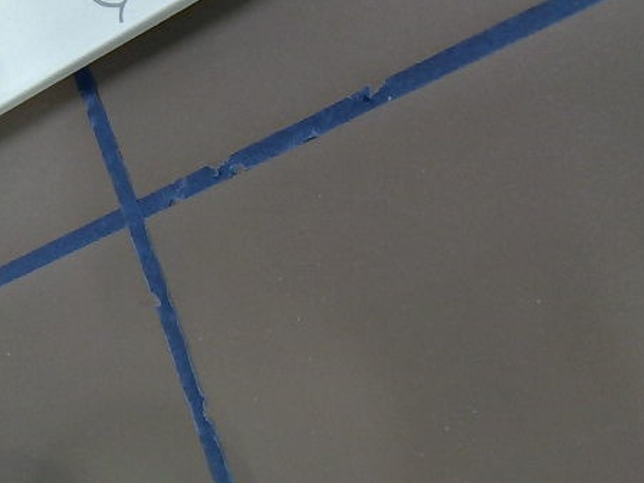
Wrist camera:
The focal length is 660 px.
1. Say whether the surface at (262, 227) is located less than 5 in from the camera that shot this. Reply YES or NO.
NO
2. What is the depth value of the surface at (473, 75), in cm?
Roughly 27.6 cm from the viewpoint.
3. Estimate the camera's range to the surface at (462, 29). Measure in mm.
278 mm or so.
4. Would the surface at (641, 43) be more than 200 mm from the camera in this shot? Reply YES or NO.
YES
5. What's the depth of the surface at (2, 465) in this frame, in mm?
Maybe 356 mm.
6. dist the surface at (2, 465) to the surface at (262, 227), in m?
Roughly 0.198 m in a straight line.
